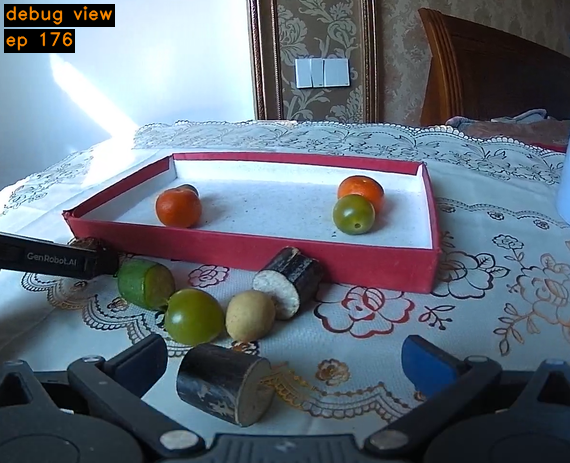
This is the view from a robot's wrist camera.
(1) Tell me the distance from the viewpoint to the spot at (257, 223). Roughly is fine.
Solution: 33 centimeters
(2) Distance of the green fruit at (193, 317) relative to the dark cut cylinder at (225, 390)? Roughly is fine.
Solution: 7 centimeters
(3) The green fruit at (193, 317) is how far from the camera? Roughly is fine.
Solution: 19 centimeters
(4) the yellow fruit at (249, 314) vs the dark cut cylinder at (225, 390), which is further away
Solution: the yellow fruit
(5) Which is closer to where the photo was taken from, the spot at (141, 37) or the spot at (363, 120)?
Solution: the spot at (141, 37)
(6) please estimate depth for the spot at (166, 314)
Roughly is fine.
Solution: 19 centimeters
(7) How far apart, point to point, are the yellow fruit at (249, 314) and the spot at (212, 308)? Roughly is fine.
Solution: 2 centimeters
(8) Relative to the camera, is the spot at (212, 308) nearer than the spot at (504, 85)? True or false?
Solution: true
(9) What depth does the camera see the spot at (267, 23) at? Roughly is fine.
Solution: 88 centimeters
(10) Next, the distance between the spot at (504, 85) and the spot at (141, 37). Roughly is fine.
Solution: 135 centimeters
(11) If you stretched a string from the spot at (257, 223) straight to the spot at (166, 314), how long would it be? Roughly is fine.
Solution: 15 centimeters
